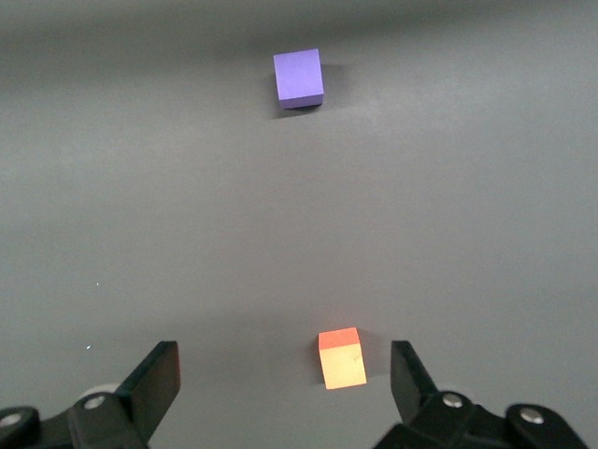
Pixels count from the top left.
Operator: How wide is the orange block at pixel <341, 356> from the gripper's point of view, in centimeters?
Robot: 6.2 centimeters
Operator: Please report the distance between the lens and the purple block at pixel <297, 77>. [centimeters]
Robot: 48.2 centimeters
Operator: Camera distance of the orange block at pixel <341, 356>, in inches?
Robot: 20.8 inches
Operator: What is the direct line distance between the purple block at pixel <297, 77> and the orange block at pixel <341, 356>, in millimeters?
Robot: 399 millimeters
